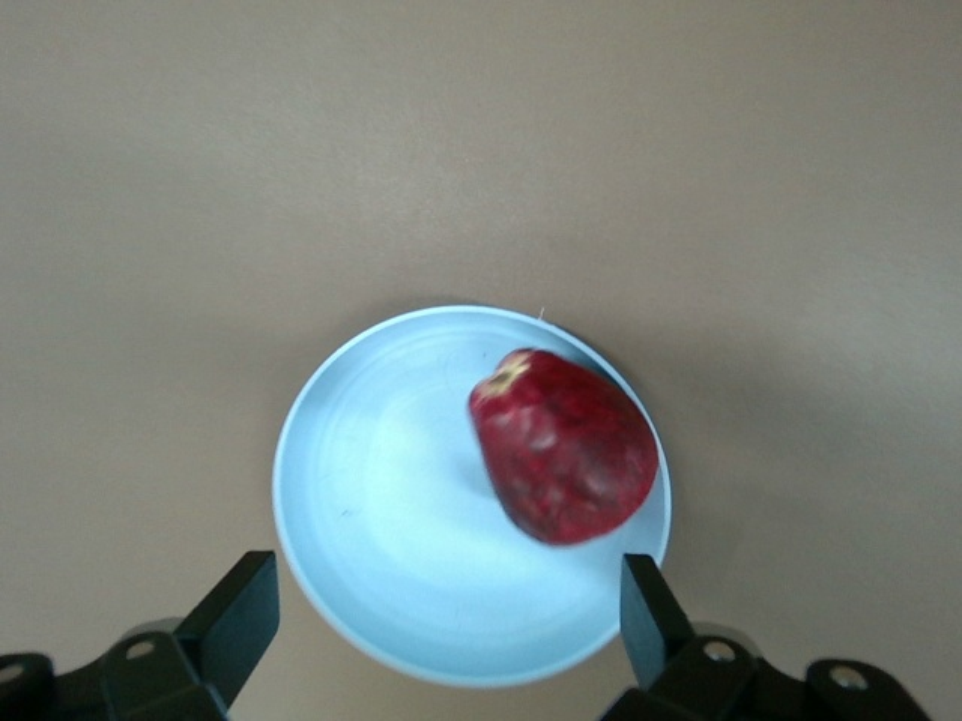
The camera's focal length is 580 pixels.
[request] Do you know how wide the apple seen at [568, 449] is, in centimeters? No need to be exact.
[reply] roughly 8 centimeters
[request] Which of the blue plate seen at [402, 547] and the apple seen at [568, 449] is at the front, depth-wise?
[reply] That would be the apple.
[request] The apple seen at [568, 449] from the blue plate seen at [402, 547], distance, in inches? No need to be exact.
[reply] Estimated: 6 inches.
